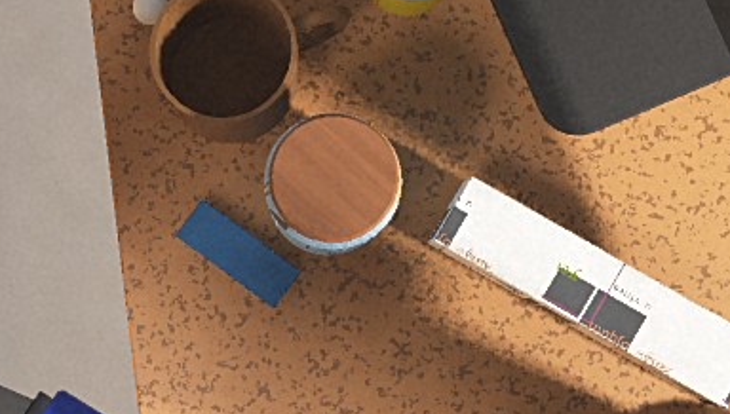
depth from camera for the spot at 194,236
Tell me briefly. 29.4 inches from the camera.
checking depth order, the spot at 424,188 or the spot at 105,295 nearer the camera? Tell me briefly. The spot at 424,188, I think.
Can you estimate how far the spot at 14,274 is from the block at 238,253? Tell me briefly. It's about 40.6 inches.
Now find how far the spot at 232,59 is from the spot at 105,295. Tell me briefly. ~39.1 inches
